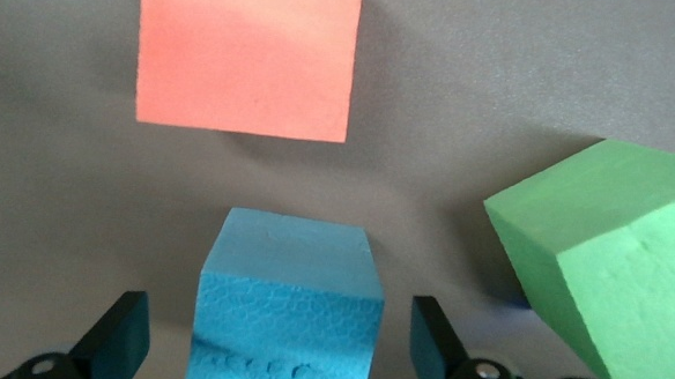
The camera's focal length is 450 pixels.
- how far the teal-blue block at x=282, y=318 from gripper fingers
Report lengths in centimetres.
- 3.0 centimetres, roughly.
